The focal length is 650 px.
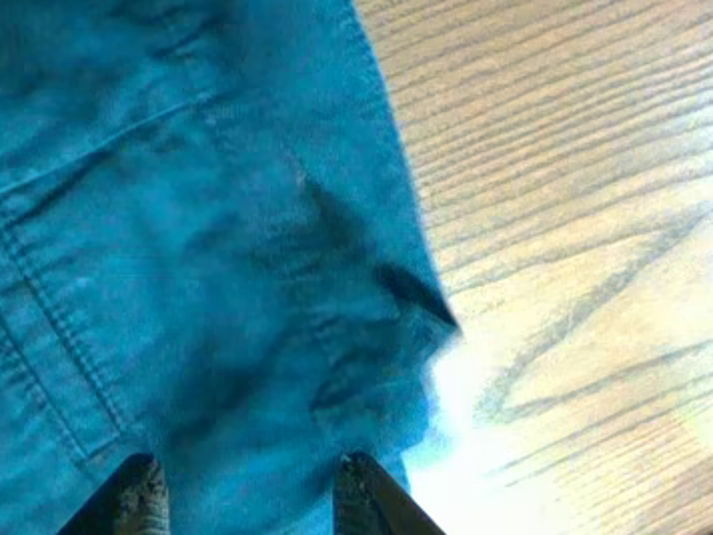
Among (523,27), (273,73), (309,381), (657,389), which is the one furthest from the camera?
(657,389)

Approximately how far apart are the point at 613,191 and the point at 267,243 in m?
0.125

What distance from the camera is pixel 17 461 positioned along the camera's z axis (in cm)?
18.8

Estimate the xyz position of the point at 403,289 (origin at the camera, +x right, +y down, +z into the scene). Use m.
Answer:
(0.014, 0.007, 0.219)

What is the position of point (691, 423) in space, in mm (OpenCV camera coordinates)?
(148, 70, 318)

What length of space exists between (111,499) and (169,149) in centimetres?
11.5

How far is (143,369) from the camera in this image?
0.195 m

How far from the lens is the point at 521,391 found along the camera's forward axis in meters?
0.265

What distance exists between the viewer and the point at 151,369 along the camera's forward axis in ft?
0.646

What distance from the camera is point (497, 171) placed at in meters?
0.216

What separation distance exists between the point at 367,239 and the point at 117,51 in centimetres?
9.2

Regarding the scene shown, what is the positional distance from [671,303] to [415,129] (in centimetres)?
14.3

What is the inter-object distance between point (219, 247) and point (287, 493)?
0.101 meters

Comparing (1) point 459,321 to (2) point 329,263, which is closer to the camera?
(2) point 329,263

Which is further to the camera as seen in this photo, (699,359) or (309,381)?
(699,359)

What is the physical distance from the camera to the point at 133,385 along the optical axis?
7.72 inches

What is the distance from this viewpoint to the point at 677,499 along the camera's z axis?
1.115 feet

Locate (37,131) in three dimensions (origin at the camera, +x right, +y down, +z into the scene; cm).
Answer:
(-8.1, -3.5, 15.4)

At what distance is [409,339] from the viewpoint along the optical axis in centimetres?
22.9

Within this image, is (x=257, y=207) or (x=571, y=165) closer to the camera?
(x=257, y=207)

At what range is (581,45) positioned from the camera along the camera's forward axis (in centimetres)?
20.9

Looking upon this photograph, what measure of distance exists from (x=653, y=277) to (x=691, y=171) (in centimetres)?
4.2

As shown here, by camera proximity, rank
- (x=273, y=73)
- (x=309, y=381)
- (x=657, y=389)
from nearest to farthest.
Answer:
(x=273, y=73) < (x=309, y=381) < (x=657, y=389)
